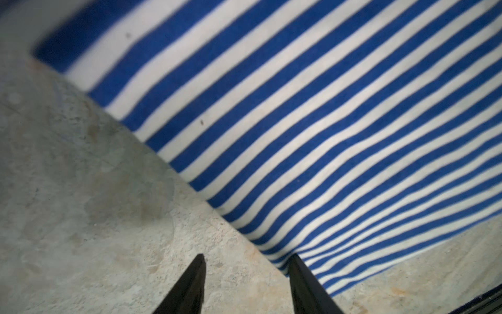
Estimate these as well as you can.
which way to nudge the arm for the striped cloth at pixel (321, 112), left or right
right
The striped cloth: how far in front of the fingers, along the direction the hand points?
1.0 centimetres
For the gripper to line up with the striped cloth, what vertical move in the gripper frame is needed?
up: 7.2 centimetres
